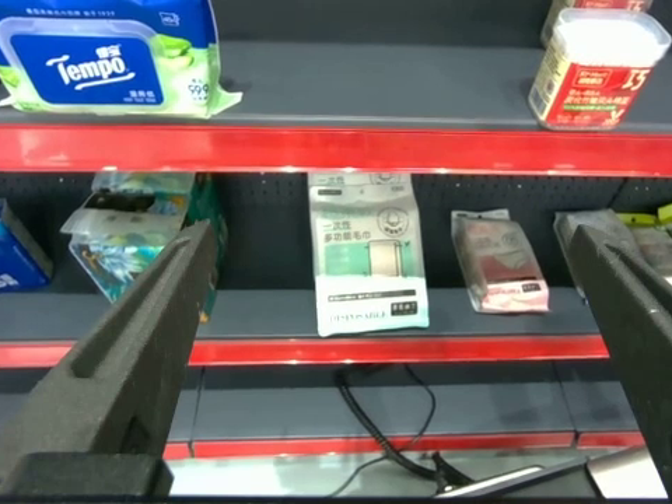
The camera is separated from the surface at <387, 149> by 0.40 meters.
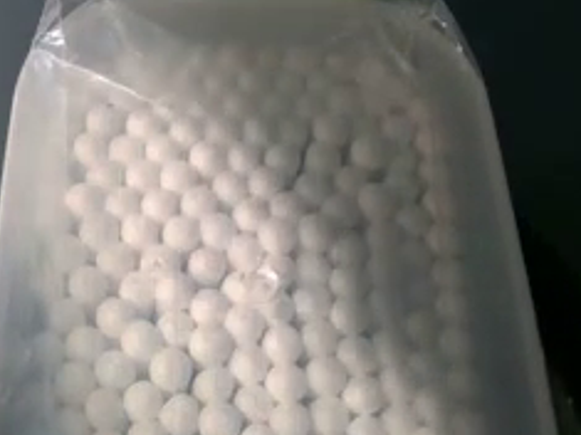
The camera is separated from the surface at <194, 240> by 0.09 meters.
